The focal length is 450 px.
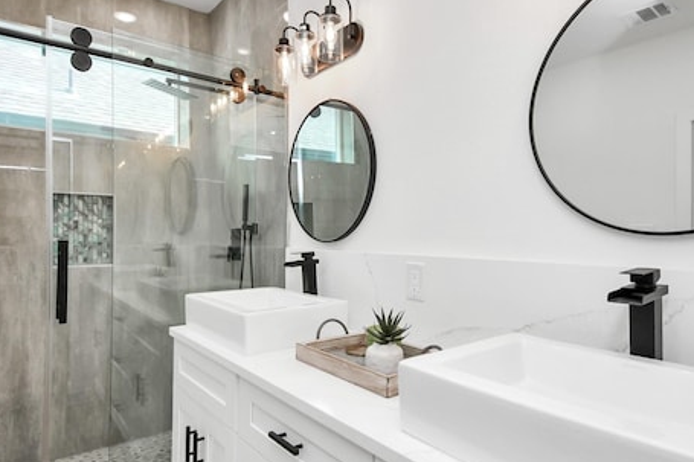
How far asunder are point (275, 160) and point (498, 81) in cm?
121

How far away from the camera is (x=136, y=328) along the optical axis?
194 cm

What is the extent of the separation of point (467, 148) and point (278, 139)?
1127 millimetres

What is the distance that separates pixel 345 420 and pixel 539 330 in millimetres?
535

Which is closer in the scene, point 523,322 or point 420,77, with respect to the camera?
point 523,322

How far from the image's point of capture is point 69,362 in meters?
2.04

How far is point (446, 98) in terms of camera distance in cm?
138

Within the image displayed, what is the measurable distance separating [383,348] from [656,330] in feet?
1.98

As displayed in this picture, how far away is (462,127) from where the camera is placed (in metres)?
1.33

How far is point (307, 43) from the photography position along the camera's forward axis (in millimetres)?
1751

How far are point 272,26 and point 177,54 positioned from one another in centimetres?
52

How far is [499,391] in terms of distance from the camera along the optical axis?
0.69 meters

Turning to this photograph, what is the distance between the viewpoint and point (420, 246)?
145 centimetres

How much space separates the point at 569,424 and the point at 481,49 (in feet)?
3.42

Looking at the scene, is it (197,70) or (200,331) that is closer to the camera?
(200,331)

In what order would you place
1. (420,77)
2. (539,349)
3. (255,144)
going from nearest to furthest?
(539,349) < (420,77) < (255,144)

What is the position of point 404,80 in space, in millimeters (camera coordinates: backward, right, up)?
(-1521, 196, 510)

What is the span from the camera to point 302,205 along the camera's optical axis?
2.00m

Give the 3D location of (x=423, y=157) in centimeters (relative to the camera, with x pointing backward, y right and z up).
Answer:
(-145, 25, 24)

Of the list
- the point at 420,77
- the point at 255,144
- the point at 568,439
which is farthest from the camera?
the point at 255,144

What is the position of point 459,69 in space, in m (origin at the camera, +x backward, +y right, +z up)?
(-1.34, 0.34, 0.48)

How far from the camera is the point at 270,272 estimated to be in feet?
7.13
